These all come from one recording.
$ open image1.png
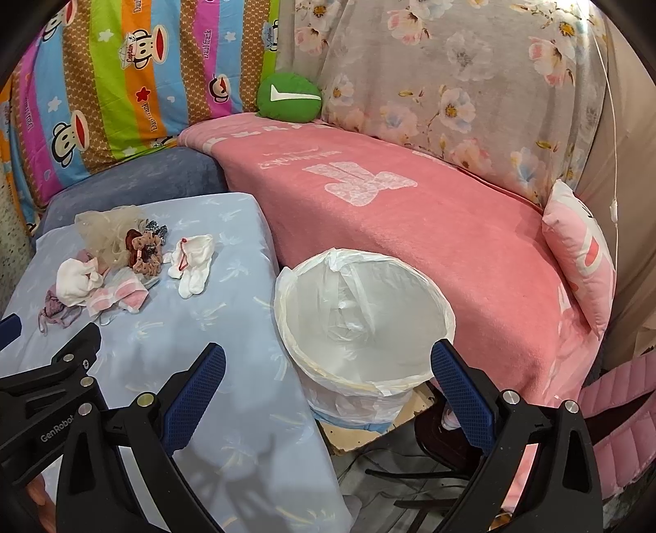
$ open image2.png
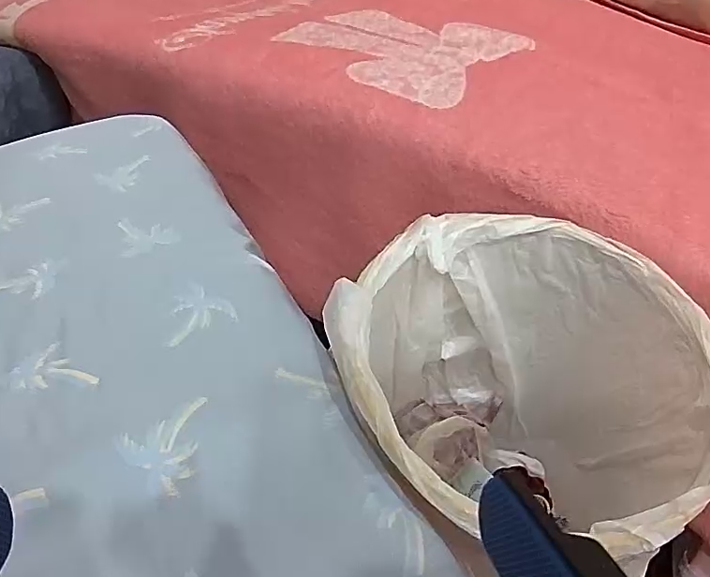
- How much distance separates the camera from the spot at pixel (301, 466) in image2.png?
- Somewhere near 25.6 centimeters.
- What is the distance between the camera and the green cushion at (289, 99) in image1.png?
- I'd estimate 105.7 centimeters.
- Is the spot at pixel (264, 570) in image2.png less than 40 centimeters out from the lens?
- Yes.
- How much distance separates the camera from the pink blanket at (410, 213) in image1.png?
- Around 49.9 centimeters.
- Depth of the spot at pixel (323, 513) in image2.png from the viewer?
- Close to 23.9 centimeters.
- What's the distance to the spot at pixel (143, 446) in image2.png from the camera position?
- Close to 25.3 centimeters.
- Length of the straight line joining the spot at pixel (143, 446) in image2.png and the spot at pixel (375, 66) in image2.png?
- My estimate is 39.2 centimeters.
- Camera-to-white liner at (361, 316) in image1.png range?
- Close to 49.4 centimeters.
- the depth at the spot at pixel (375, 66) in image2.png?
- Around 50.1 centimeters.
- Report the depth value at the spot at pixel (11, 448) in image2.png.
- I'd say 23.9 centimeters.
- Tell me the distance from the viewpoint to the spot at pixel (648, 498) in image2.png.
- Around 33.6 centimeters.
